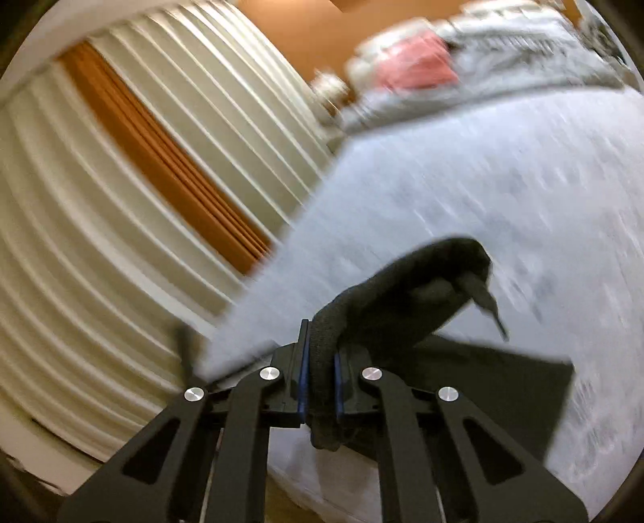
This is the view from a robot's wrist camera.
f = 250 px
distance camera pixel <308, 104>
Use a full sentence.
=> Along the camera's viewing axis, pixel <308, 104> is 1927 mm out.
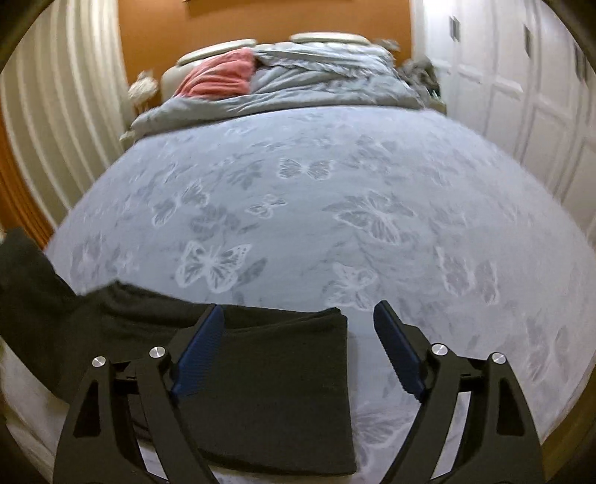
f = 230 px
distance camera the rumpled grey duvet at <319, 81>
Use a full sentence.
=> Along the camera's viewing axis, the rumpled grey duvet at <319, 81> is 1049 mm out.
